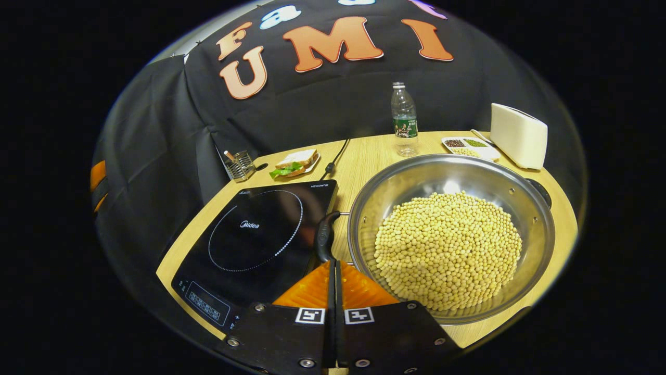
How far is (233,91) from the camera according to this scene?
555 millimetres

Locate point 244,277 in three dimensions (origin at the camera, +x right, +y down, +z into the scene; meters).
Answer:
(-0.115, 0.125, 0.164)

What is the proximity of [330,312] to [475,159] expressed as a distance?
12.16 inches

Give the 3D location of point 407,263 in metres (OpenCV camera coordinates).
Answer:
(0.086, 0.097, 0.167)

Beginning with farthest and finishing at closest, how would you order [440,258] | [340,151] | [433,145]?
1. [340,151]
2. [433,145]
3. [440,258]

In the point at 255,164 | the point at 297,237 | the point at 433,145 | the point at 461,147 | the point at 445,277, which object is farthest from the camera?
the point at 255,164

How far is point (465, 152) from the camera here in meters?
0.311

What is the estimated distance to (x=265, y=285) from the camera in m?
0.153

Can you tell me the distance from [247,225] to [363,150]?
0.410m

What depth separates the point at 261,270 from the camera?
0.566 ft

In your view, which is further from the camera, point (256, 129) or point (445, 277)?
point (256, 129)

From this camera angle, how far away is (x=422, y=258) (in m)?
0.166

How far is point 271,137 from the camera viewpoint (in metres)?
0.724

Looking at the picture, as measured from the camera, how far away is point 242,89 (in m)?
0.550

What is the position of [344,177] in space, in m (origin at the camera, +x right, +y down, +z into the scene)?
(0.024, -0.038, 0.398)

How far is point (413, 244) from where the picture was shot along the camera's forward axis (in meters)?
0.185

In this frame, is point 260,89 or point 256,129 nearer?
point 260,89

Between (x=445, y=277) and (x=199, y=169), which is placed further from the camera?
(x=199, y=169)

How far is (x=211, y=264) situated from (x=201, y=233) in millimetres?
215

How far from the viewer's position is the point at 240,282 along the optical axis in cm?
15.7

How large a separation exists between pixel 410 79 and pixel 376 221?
62.7cm

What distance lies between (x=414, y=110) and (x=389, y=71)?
31.5cm

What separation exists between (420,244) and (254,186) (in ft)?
1.552
